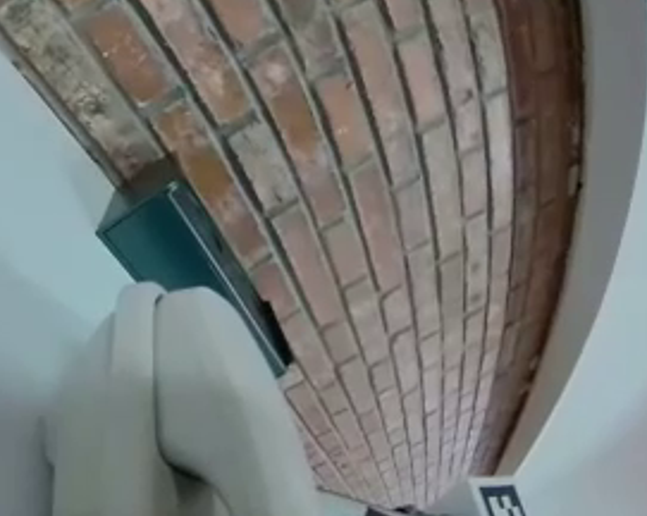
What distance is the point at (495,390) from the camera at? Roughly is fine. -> I'd estimate 111 cm.
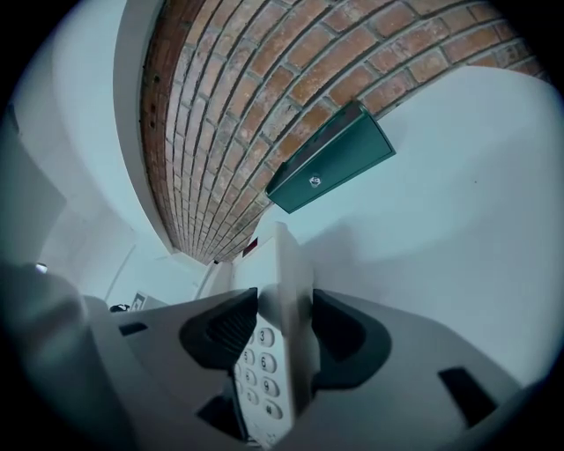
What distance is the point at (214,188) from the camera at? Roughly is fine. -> I'd estimate 54 cm.
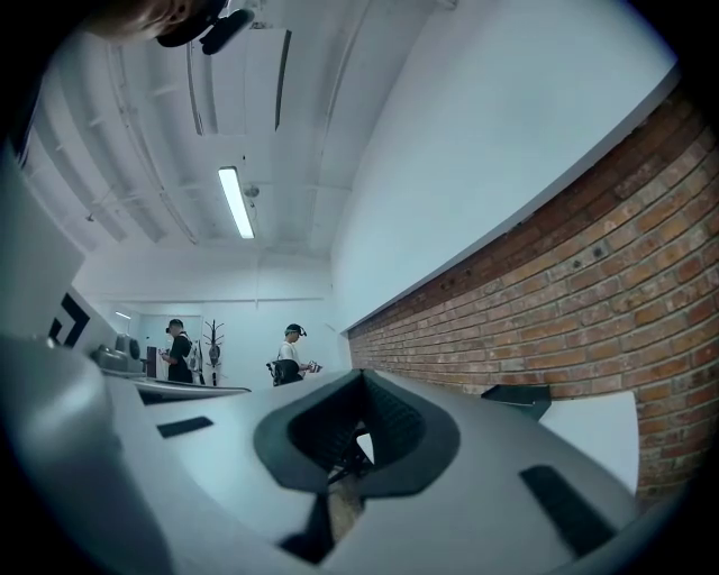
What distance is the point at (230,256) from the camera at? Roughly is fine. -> I'd estimate 297 cm.
